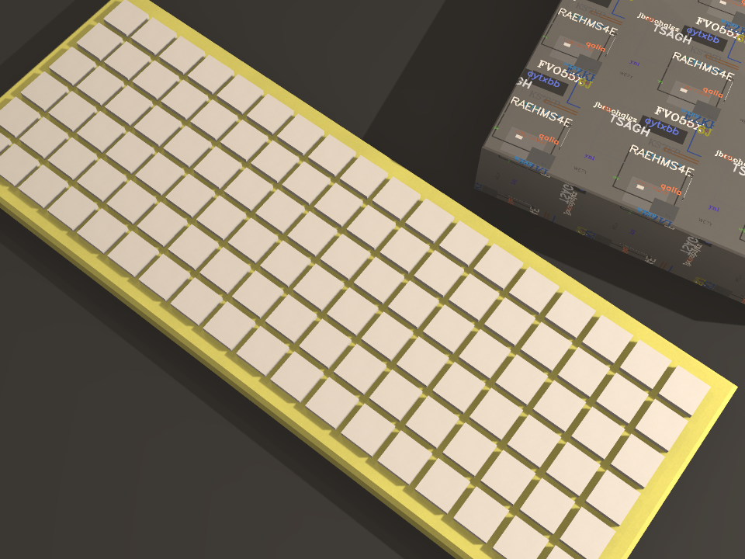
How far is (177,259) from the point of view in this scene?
446 millimetres

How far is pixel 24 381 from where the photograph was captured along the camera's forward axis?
435mm

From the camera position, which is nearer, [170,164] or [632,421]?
[632,421]

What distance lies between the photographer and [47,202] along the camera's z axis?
1.493 feet

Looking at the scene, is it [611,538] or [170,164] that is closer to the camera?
[611,538]

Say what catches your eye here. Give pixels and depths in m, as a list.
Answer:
- keyboard (351,296): 0.435 m

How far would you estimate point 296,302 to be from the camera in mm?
434

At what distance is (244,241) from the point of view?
1.464 feet

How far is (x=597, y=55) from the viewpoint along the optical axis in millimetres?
466

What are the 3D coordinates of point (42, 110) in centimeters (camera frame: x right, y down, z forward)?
(-15.9, -8.2, 47.9)

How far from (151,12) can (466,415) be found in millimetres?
262

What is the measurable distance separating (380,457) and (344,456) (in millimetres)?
15

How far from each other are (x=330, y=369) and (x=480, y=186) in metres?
0.119

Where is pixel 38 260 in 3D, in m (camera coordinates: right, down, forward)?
(-0.155, -0.009, 0.461)

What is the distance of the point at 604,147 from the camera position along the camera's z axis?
444 mm

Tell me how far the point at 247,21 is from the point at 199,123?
3.11 inches

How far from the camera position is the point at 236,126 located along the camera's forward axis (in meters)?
0.473

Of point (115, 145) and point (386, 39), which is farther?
point (386, 39)
